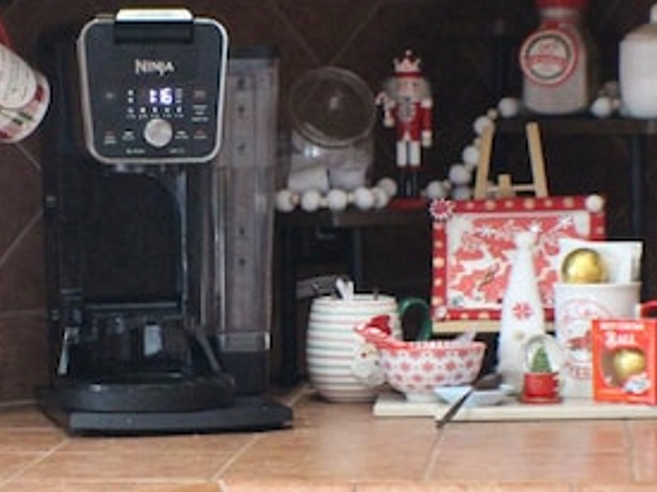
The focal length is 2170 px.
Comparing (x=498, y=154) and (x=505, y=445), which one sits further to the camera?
(x=498, y=154)

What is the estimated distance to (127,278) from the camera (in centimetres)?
236

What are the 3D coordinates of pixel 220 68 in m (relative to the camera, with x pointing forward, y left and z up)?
(2.22, 0.11, 0.18)

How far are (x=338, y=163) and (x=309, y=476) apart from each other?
70 centimetres

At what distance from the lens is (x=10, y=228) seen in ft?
8.25

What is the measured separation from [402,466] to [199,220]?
0.47 meters

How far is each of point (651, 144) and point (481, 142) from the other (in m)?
0.26

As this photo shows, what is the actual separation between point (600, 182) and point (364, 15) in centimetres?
37

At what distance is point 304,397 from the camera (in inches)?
98.9

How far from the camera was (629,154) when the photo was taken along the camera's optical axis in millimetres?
2698

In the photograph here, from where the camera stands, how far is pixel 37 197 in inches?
99.6

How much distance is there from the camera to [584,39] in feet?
8.61

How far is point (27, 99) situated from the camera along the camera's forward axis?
7.47 feet

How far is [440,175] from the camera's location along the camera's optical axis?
2.80m

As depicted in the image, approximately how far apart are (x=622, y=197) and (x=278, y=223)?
1.55 ft

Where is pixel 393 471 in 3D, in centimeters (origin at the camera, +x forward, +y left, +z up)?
(201, -6, -21)

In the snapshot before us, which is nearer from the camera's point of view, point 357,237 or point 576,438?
point 576,438

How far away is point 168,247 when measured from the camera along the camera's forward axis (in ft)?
7.76

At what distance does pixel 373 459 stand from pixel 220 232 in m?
0.43

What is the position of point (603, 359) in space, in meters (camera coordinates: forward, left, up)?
(2.36, -0.29, -0.12)
